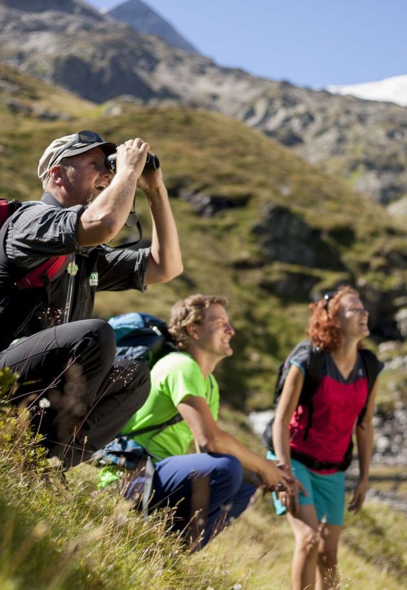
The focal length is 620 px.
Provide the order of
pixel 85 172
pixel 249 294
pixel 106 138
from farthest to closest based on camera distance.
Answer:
1. pixel 106 138
2. pixel 249 294
3. pixel 85 172

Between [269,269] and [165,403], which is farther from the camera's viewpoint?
[269,269]

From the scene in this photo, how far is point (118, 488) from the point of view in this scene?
12.4ft

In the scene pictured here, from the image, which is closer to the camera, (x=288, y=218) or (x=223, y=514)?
(x=223, y=514)

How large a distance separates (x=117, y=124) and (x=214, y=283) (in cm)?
3716

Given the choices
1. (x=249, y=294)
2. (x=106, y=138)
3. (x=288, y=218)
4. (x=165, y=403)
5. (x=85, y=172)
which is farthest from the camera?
(x=106, y=138)

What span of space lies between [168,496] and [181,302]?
5.40 ft

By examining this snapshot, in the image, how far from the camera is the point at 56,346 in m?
3.06

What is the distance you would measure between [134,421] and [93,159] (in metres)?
1.87

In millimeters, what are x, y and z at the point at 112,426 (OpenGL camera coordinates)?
(-531, -763, -3615)

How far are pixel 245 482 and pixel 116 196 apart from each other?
90.8 inches

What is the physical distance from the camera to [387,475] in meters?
21.7

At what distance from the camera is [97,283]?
12.2 ft

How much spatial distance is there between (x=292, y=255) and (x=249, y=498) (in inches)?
1890

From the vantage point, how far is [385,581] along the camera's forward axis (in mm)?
6480

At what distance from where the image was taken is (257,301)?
44.5 metres

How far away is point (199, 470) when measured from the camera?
3.87m

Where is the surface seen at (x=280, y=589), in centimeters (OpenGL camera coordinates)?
(44, -170, -360)

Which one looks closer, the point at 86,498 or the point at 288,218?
the point at 86,498

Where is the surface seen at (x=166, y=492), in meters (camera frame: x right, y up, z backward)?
(-0.23, -1.23, -3.89)

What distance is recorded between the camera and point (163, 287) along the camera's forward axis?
127 ft

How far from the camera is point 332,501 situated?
5012 millimetres

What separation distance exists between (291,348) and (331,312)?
34190 millimetres
